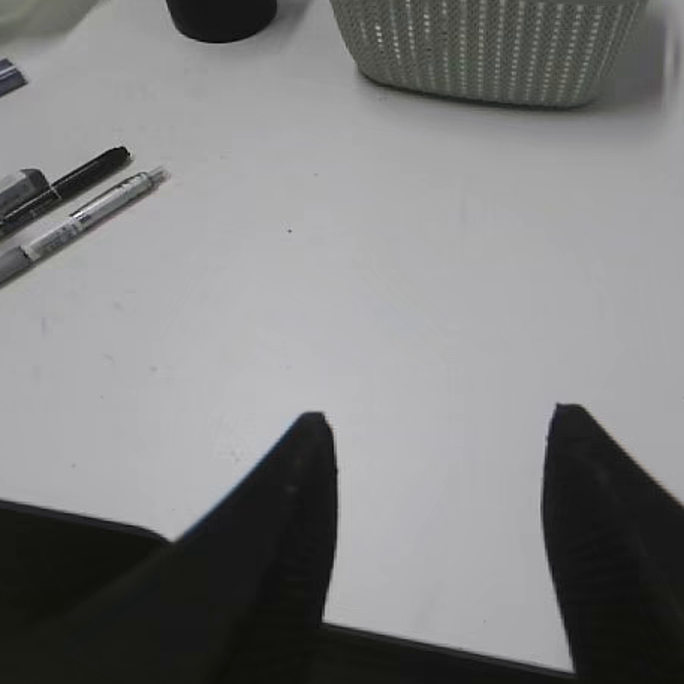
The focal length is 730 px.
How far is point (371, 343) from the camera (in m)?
0.383
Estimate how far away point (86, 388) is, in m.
0.371
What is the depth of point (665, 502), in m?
0.089
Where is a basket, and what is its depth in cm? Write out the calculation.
Pixel: (493, 44)
Edge pixels: (346, 45), (624, 45)
Size in the image = 624 - 346 = 278 px
Actual size ≈ 17.6 cm
Depth = focal length · actual size / size in the image = 730 · 17.6 / 278 = 46.2 cm
